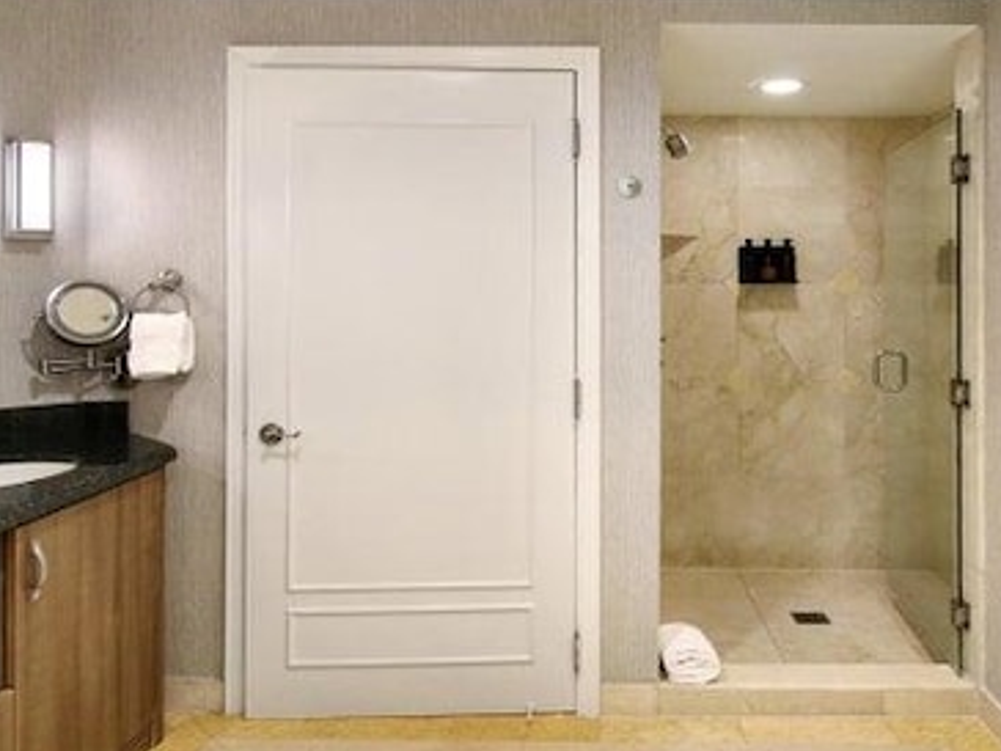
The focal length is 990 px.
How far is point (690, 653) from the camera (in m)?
3.297
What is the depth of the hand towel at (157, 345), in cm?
296.1
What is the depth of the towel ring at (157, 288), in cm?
305.3
